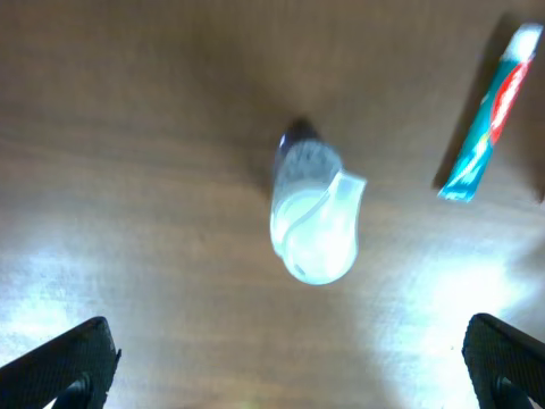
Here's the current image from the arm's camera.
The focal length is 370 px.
<question>What depth does the camera see the spot at (x=390, y=131) at? In cm, please. Use a full sentence.</question>
<answer>The estimated depth of the spot at (x=390, y=131) from the camera is 31.7 cm.</answer>
<question>Please report the distance between the lens and the spot at (x=372, y=160). In cm, please. Use a full sentence.</question>
<answer>The spot at (x=372, y=160) sits 32.5 cm from the camera.</answer>
<question>Please report how much more distance separates the camera from the spot at (x=495, y=307) than from the spot at (x=93, y=99). In cm, please. Use a full sentence.</question>
<answer>From the viewpoint, the spot at (x=495, y=307) is farther than the spot at (x=93, y=99) by approximately 6.0 cm.</answer>
<question>Give the depth of the spot at (x=505, y=193) relative to the camera. In cm, please. Use a full sentence.</question>
<answer>By my estimate, the spot at (x=505, y=193) is 33.3 cm from the camera.</answer>
<question>Estimate the distance that separates the spot at (x=372, y=160) and the spot at (x=505, y=193). In cm, please. Use a full sentence.</question>
<answer>The segment joining the spot at (x=372, y=160) and the spot at (x=505, y=193) has a length of 13.3 cm.</answer>
<question>distance the spot at (x=479, y=91) and the spot at (x=462, y=193)
In cm, please. Use a full sentence.</question>
<answer>Going straight from the spot at (x=479, y=91) to the spot at (x=462, y=193) covers 9.0 cm.</answer>
<question>Is the spot at (x=462, y=193) less than 20 cm out from the lens? (Y/N)</question>
<answer>N</answer>
<question>For this image, determine the depth of the spot at (x=479, y=91). In cm, please. Use a full sentence.</question>
<answer>The spot at (x=479, y=91) sits 30.6 cm from the camera.</answer>
